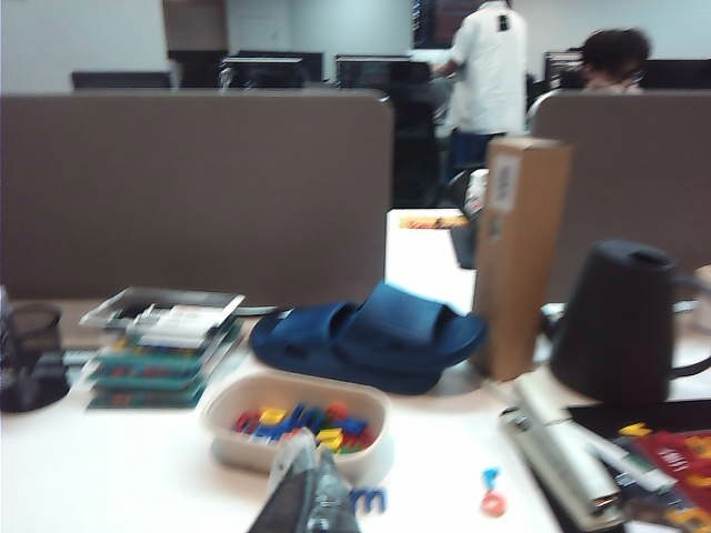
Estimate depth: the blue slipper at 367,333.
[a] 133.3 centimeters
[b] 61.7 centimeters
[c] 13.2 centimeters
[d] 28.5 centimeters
b
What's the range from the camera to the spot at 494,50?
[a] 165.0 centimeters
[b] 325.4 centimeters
b
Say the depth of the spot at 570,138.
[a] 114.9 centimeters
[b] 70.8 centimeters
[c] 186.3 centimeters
b
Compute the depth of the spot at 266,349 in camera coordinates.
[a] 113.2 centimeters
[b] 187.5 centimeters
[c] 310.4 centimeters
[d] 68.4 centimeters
d
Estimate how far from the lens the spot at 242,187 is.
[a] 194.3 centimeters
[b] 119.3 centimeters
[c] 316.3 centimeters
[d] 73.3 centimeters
d
